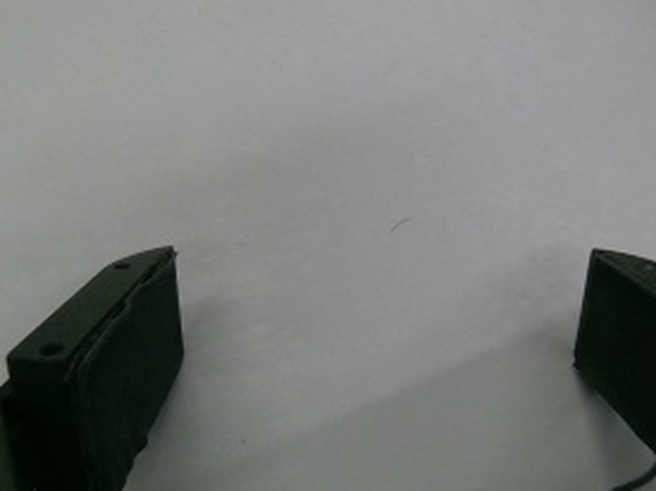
Prompt: need distance the point at <552, 389> to the point at <480, 156>
Use cm. Answer in a sentence.
Response: The segment joining the point at <552, 389> and the point at <480, 156> has a length of 5.7 cm.

Prompt: Distance from the point at <27, 218> to the point at <590, 408> in cm? Answer in a sentence.
Response: A string stretched from the point at <590, 408> to the point at <27, 218> would measure 12.1 cm.

Prompt: Which is more close to camera, the point at <27, 218> or the point at <590, 408>? Answer in a sentence.
Response: Comparing how far the point at <27, 218> and the point at <590, 408> are from the camera, the nearer is the point at <590, 408>.

Prompt: the depth at the point at <339, 337> in cm? Answer in a sentence.
Response: The point at <339, 337> lies at roughly 10.2 cm from the camera.

Prompt: what depth is the point at <480, 156> at
Use cm. Answer in a sentence.
Response: The camera sees the point at <480, 156> at a depth of 12.3 cm.

Prompt: Give an estimate of the distance between the point at <339, 337> and the point at <492, 237>. Use cm. Answer in a sentence.
Response: The segment joining the point at <339, 337> and the point at <492, 237> has a length of 4.0 cm.

Prompt: Which is the more distant of the point at <552, 389> and the point at <492, 237>? Answer in a sentence.
Response: Comparing the point at <492, 237> and the point at <552, 389>, the more distant object is the point at <492, 237>.

Prompt: Camera distance of the point at <473, 377> in cm? Answer in a sentence.
Response: Measured from the camera, the point at <473, 377> is 9.9 cm away.

